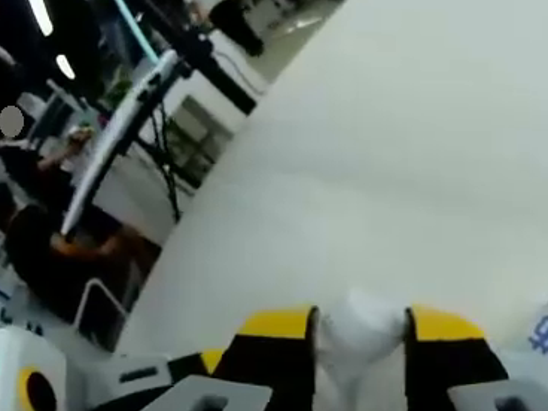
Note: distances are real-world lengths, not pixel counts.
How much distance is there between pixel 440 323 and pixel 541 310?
0.054m

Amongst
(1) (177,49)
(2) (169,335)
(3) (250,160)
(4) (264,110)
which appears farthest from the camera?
(1) (177,49)

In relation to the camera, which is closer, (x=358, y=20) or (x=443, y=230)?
(x=443, y=230)

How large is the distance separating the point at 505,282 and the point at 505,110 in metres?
0.117

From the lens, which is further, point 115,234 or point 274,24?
point 274,24

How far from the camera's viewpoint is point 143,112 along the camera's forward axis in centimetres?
36.7

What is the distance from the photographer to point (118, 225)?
1.605 metres

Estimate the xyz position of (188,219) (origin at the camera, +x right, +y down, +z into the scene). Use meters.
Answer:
(-0.115, 0.020, 0.411)

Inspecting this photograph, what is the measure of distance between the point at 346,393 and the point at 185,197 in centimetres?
163.1

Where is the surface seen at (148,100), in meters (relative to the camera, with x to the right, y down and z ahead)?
(-0.160, -0.120, 0.351)

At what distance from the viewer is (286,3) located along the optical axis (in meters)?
3.681

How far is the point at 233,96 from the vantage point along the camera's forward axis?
1.868 feet

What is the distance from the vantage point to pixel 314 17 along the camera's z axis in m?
3.026

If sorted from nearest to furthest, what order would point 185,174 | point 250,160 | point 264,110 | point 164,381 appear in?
point 164,381, point 250,160, point 264,110, point 185,174

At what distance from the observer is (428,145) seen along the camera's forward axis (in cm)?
19.6

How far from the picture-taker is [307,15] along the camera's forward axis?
3.241 meters

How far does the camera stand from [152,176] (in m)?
1.563

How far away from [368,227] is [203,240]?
20.9cm

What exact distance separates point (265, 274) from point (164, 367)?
0.382ft

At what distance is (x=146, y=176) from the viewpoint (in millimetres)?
1549

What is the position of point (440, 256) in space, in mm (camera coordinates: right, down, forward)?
(88, 30, 153)

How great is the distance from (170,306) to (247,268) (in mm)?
132

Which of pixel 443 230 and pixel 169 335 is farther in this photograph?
pixel 169 335
